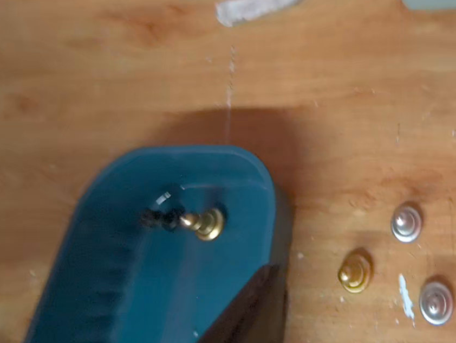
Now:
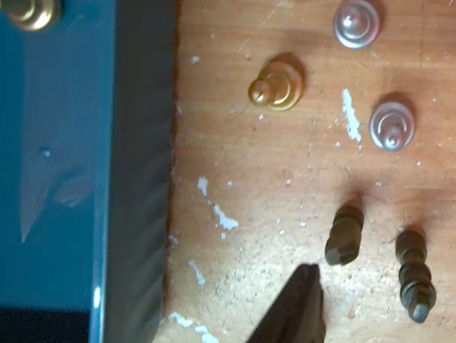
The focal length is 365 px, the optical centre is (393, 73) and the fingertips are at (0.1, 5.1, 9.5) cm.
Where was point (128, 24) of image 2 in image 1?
[277, 229]
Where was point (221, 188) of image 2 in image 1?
out of view
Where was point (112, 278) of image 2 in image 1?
out of view
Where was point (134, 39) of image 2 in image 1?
[278, 239]
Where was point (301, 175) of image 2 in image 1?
out of view
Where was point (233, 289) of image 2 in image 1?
out of view
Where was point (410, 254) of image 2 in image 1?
out of view
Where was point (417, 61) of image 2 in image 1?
[450, 249]
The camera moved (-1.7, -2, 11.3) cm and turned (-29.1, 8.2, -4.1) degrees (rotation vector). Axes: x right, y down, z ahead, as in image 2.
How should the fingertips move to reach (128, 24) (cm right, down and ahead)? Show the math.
In image 1: (277, 229)
Lens distortion: small
Without the rotation = (277, 229) rotated by (29.1, -8.2, 4.1) degrees = (222, 27)
Disparity in x = 222 - 128 = 94 px
Pixels from centre = 222 - 393 = -171 px
Depth = (focal length * move right - pixels from centre * move ahead) / disparity = (365 * (-1.7) - (-171) * 11.3) / 94 = (-620.5 - (-1932.3)) / 94 = 1311.8 / 94 = 14.0 cm
Right of the camera ≈ -10.2 cm
Down from the camera ≈ -1.7 cm
From the fingertips = (right, down, depth) - fingertips = (-10.2, -1.7, 14.0) - (0.1, 5.1, 9.5) = (-10.3, -6.8, 4.5) cm
Between the fingers? no
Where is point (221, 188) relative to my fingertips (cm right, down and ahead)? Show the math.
In image 1: out of view, so can't triangulate
Depth by eye ≈ 20.6 cm
Right of the camera ≈ -9.7 cm
Down from the camera ≈ 6.1 cm
From the fingertips = (right, down, depth) - fingertips = (-9.7, 6.1, 20.6) - (0.1, 5.1, 9.5) = (-9.8, 1.0, 11.1) cm
Between the fingers? no
